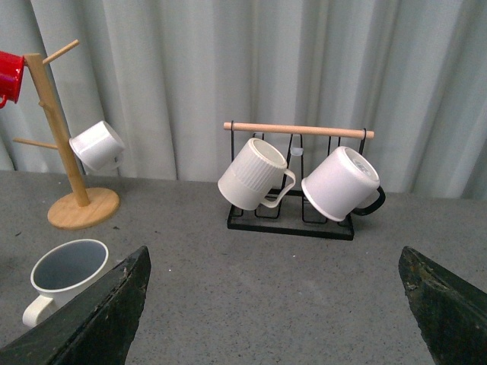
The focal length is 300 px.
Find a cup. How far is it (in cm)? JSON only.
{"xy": [345, 179], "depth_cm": 44.1}
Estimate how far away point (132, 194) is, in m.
0.65
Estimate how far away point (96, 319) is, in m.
0.07
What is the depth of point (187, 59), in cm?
57.4
